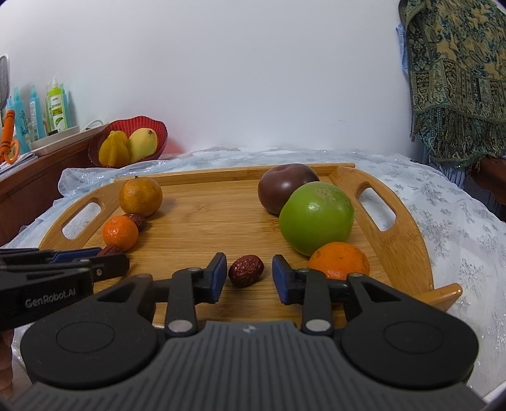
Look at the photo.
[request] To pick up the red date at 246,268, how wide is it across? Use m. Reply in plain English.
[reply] Best guess: 0.026 metres.
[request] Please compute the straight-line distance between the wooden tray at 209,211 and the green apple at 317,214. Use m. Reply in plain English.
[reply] Close to 0.141 metres.
